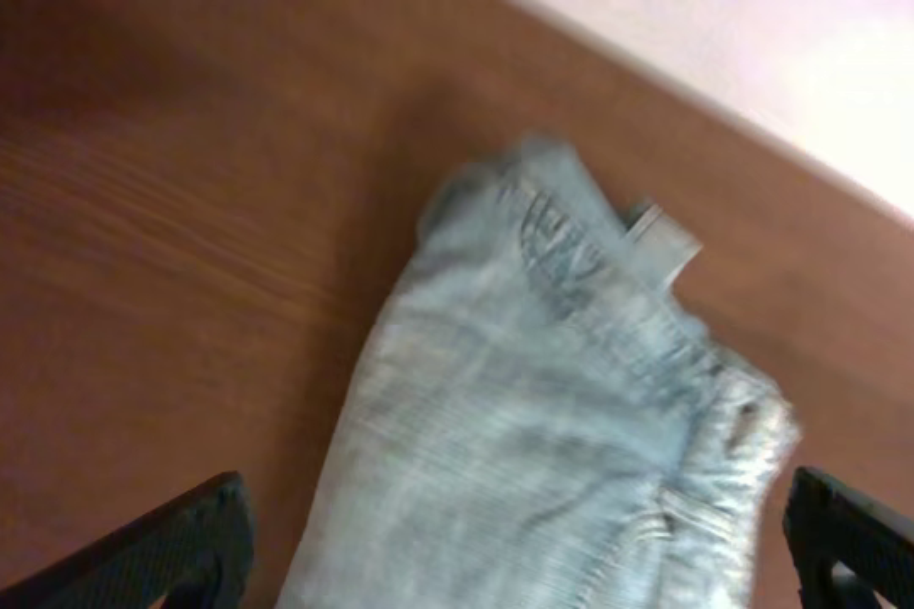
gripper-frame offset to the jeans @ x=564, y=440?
It's 1.9 cm to the right, 9.1 cm down and 12.4 cm forward in the gripper's frame.
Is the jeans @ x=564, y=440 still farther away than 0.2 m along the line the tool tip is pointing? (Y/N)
N
